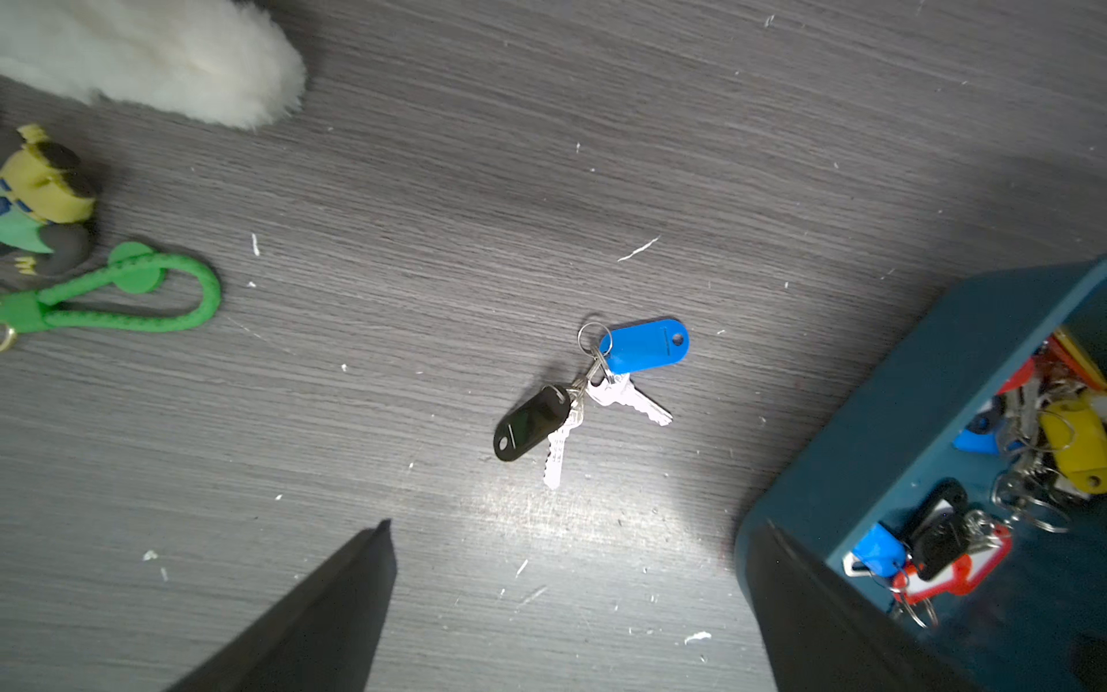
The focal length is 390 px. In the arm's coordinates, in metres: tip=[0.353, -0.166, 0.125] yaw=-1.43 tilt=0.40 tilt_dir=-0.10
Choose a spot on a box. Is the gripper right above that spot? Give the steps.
Box: pixel (899, 406)
Where the gripper would land: (542, 431)
Gap right in the picture ≈ 0.169 m
Gap up in the picture ≈ 0.010 m
Picture right, in the arm's axes = (cos(yaw), sin(yaw)) = (cos(-1.43), sin(-1.43)) = (0.140, -0.990)
Picture up, in the arm's axes = (-sin(yaw), cos(yaw)) = (0.990, 0.140)
Move = gap right · picture right + gap up · picture up = 0.169 · (0.140, -0.990) + 0.010 · (0.990, 0.140) = (0.034, -0.166) m
Target = tip + move = (0.353, -0.166) + (0.034, -0.166) = (0.387, -0.332) m
Length of the move = √(0.034² + (-0.166)²) = 0.169 m
Lined up (within 0.02 m)? 0.169 ≥ 0.02, so no
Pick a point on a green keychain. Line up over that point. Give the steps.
Green keychain: pixel (120, 300)
Where the gripper would land: (542, 431)
Gap right in the picture ≈ -0.200 m
Gap up in the picture ≈ 0.060 m
Picture right, in the arm's axes = (cos(yaw), sin(yaw)) = (cos(-1.43), sin(-1.43)) = (0.140, -0.990)
Picture up, in the arm's axes = (-sin(yaw), cos(yaw)) = (0.990, 0.140)
Move = gap right · picture right + gap up · picture up = -0.200 · (0.140, -0.990) + 0.060 · (0.990, 0.140) = (0.031, 0.206) m
Target = tip + move = (0.353, -0.166) + (0.031, 0.206) = (0.384, 0.040) m
Length of the move = √(0.031² + 0.206²) = 0.208 m
Lined up before the move (within 0.02 m)? 0.208 ≥ 0.02, so no
